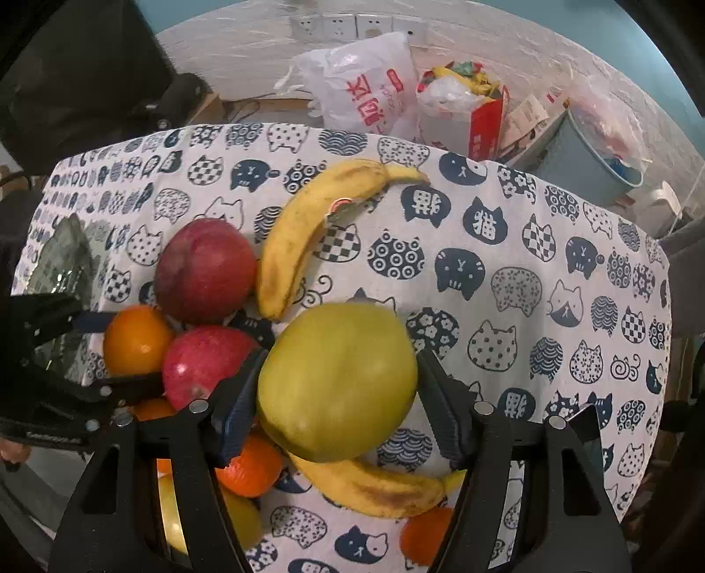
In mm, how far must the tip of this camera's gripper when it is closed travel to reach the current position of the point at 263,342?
87

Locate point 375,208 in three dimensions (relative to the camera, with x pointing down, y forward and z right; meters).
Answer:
(-0.059, 0.202, 0.026)

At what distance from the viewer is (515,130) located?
1.548 ft

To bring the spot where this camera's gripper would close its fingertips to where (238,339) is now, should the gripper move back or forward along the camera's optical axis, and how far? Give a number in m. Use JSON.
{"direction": "forward", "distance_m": 0.026}

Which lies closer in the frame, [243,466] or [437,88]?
[243,466]

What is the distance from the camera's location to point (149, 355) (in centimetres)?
14.2

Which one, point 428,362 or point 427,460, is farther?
point 427,460

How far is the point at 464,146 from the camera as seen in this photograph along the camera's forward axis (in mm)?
455

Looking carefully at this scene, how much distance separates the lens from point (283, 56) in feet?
1.834

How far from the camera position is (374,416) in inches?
3.33

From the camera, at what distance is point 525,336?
0.169 meters

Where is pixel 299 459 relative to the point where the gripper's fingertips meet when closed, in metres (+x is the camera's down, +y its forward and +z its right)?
(0.072, 0.014, -0.027)

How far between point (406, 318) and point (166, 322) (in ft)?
0.571

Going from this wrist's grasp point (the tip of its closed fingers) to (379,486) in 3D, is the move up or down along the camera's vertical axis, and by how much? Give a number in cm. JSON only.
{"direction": "down", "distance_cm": 8.6}

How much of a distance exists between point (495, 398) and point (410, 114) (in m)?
0.634

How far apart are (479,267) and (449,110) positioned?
373 mm

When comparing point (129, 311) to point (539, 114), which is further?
point (539, 114)

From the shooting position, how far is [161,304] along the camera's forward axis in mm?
151

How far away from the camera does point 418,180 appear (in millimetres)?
192

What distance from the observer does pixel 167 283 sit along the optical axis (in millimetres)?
146

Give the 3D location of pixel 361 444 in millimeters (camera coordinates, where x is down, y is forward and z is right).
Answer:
(57, 86, 8)

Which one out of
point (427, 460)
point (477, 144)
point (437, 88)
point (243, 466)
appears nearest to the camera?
point (243, 466)

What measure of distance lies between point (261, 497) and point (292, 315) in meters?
0.149

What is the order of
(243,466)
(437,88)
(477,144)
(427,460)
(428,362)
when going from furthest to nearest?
1. (477,144)
2. (437,88)
3. (427,460)
4. (243,466)
5. (428,362)

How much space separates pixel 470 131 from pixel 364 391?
0.521m

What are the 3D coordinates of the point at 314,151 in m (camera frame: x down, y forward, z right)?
(-0.114, 0.211, -0.023)

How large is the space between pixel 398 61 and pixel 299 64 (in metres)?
0.225
